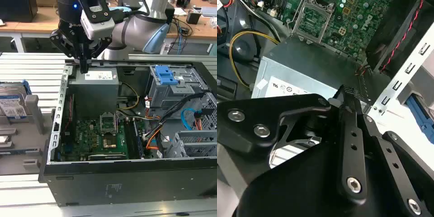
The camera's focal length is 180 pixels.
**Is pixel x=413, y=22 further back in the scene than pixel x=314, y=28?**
no

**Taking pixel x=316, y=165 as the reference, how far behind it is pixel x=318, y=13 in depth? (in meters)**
0.221

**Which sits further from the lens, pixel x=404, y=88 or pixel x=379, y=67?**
pixel x=404, y=88

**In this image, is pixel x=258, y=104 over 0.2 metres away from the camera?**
no

